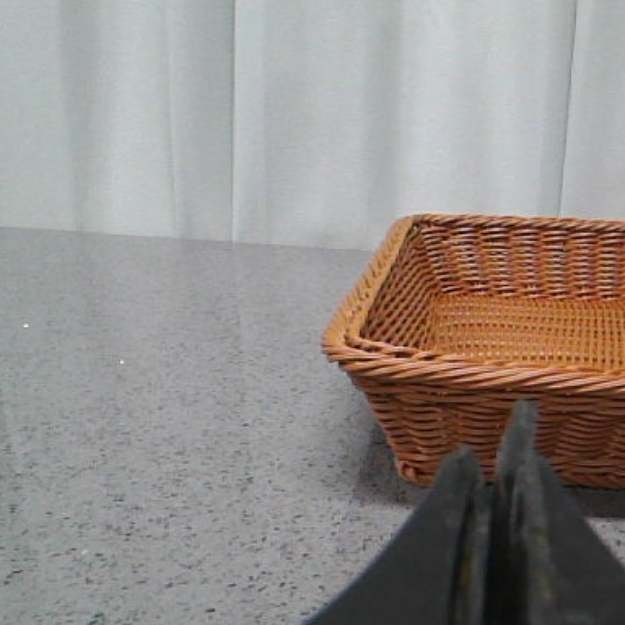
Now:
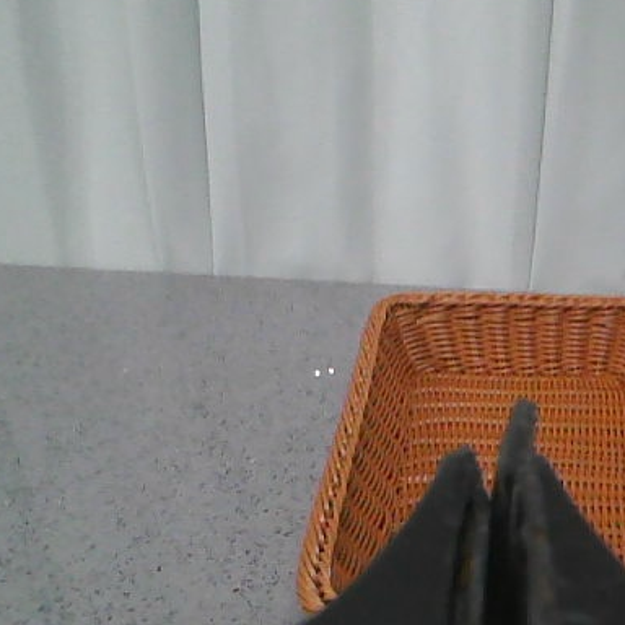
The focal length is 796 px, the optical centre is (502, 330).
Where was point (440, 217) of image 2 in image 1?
[464, 184]
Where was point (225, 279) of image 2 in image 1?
[243, 247]
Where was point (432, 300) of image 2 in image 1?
[459, 219]
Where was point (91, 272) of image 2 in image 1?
[108, 238]
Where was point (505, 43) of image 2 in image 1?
[533, 1]
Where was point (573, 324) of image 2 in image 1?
[606, 248]
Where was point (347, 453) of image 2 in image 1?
[374, 281]
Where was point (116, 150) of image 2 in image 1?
[145, 109]
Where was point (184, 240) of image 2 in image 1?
[205, 205]
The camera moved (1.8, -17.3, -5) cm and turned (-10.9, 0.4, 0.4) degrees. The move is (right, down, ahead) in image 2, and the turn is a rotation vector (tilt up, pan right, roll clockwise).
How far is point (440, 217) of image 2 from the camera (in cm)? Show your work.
Same point in image 1: (464, 184)
Lens distortion: small
With the camera's turn undone = (464, 184) rotated by (10.9, -0.4, -0.4) degrees = (455, 20)
Parallax in y = 20 - 217 = -197 px
Pixels from centre = 20 - 330 = -310 px
Depth = (focal length * move down - pixels from centre * move ahead) / parallax = (796 * (-17.3) - (-310) * (-5)) / (-197) = (-13770.8 - 1550) / (-197) = -15320.8 / (-197) = 77.8 cm
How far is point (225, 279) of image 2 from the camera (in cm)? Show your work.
Same point in image 1: (243, 247)
Lens distortion: small
With the camera's turn undone = (243, 247) rotated by (10.9, -0.4, -0.4) degrees = (225, 90)
Parallax in y = 90 - 279 = -189 px
Pixels from centre = 90 - 330 = -240 px
Depth = (focal length * move down - pixels from centre * move ahead) / parallax = (796 * (-17.3) - (-240) * (-5)) / (-189) = (-13770.8 - 1200) / (-189) = -14970.8 / (-189) = 79.2 cm
